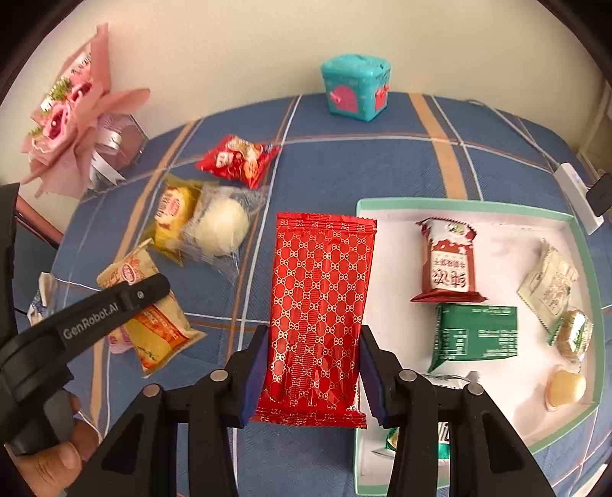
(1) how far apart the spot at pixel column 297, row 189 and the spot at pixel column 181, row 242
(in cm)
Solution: around 13.2 centimetres
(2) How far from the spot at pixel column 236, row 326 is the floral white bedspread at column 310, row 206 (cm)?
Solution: The camera can't see the floral white bedspread from here.
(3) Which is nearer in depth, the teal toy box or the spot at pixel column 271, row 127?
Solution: the teal toy box
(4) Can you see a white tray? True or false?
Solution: true
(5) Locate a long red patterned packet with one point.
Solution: column 321, row 275
